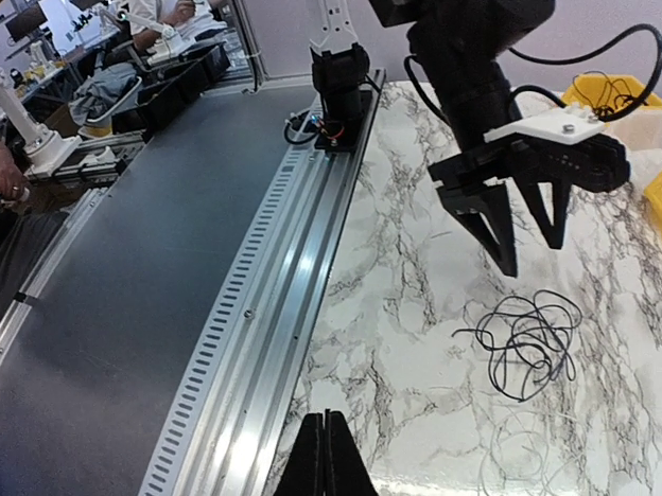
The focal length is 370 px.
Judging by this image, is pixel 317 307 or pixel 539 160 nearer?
pixel 539 160

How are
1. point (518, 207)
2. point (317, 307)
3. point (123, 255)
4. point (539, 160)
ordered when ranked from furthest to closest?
point (123, 255) → point (518, 207) → point (317, 307) → point (539, 160)

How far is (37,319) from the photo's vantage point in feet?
1.48

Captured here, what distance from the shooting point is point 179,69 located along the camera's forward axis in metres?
0.83

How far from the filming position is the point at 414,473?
265 mm

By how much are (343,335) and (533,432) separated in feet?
0.69

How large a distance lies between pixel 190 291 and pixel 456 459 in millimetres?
356

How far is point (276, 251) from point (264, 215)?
7.2 cm

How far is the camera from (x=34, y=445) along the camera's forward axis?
314mm

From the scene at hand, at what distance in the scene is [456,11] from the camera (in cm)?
19.2

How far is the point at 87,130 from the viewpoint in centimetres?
117.8

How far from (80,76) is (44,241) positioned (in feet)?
10.04

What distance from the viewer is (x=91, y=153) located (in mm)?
744

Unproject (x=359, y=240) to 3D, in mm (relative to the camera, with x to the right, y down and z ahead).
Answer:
(34, -10, 441)

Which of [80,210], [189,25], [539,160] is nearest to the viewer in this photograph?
[539,160]

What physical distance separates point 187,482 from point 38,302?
1.389ft

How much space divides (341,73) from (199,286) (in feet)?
1.21

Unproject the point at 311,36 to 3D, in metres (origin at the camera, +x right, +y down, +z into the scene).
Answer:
(-0.028, -0.314, 0.481)

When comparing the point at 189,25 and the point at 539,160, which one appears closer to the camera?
the point at 539,160

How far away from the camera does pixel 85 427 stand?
330mm

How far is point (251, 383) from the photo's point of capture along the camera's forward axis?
34.7 cm

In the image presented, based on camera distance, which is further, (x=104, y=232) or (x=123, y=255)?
(x=104, y=232)

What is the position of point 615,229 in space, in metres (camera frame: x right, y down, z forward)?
(0.371, -0.023, 0.376)
